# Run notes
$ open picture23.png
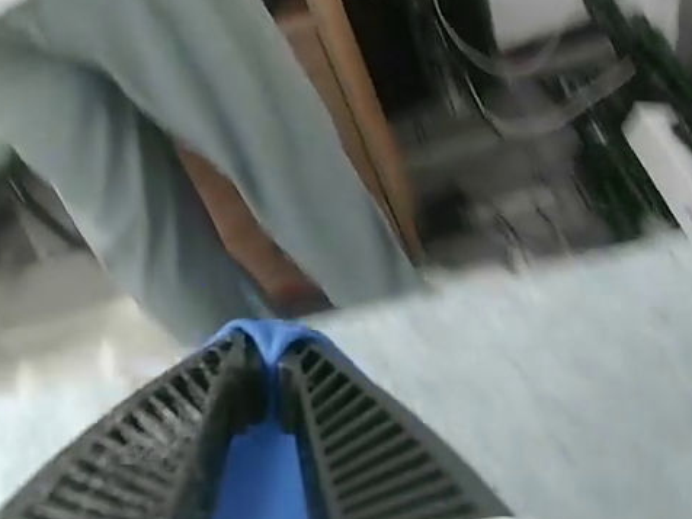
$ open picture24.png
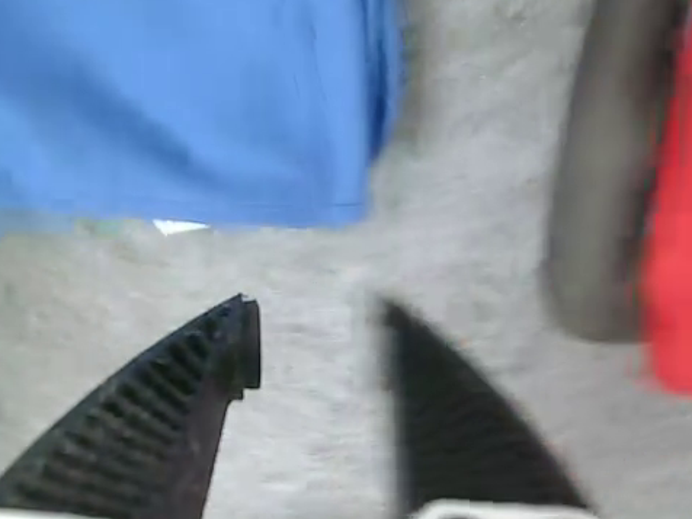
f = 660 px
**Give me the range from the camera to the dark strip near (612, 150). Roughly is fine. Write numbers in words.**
seventeen centimetres

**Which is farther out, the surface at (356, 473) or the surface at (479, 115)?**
the surface at (356, 473)

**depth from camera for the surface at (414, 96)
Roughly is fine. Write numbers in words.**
eighteen centimetres

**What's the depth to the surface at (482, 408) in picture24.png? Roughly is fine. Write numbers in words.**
ten centimetres

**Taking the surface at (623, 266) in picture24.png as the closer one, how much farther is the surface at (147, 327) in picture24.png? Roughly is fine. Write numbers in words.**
four centimetres

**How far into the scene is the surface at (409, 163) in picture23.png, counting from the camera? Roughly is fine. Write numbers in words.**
one hundred forty-seven centimetres

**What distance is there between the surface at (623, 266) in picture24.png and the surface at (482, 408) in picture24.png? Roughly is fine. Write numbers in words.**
nine centimetres

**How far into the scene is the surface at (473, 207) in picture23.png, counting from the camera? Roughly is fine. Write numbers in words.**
one hundred thirty-four centimetres

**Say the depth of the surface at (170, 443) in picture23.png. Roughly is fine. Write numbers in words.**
ten centimetres

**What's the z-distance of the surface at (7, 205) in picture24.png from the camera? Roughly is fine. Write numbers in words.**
nineteen centimetres

